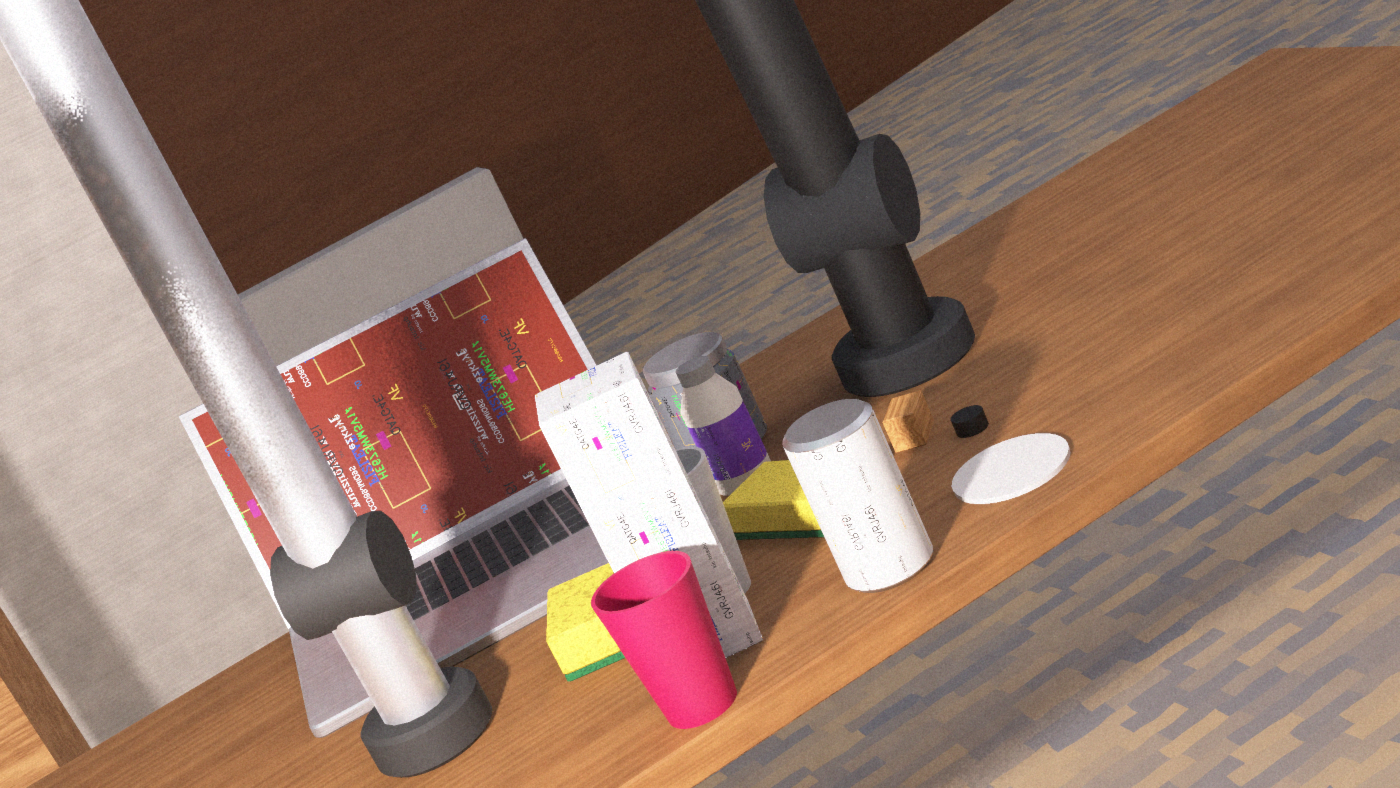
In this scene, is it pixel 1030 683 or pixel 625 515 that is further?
pixel 1030 683

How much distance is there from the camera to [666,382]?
157.2 centimetres

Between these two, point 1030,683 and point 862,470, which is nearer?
point 862,470

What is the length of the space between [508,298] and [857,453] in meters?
0.59

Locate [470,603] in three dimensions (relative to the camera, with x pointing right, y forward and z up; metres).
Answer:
(-0.190, 1.529, -0.173)

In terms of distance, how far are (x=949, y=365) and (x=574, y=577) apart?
368 millimetres

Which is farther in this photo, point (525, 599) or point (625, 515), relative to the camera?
point (525, 599)

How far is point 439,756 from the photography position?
4.294 feet

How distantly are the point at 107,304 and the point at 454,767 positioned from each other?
2063 millimetres

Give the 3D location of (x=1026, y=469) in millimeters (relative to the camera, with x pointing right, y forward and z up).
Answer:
(236, 1336, -55)

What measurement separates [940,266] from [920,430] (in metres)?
0.41

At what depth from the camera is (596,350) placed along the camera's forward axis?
13.912 feet

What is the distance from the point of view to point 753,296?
4.11 metres

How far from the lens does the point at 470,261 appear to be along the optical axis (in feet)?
10.01

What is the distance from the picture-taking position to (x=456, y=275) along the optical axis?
173.2cm

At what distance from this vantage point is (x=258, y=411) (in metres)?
1.24

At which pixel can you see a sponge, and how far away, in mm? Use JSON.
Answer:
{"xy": [579, 626], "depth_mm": 1336}

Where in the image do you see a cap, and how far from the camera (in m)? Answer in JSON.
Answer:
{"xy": [969, 421], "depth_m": 1.432}

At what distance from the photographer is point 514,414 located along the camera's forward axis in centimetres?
171.0
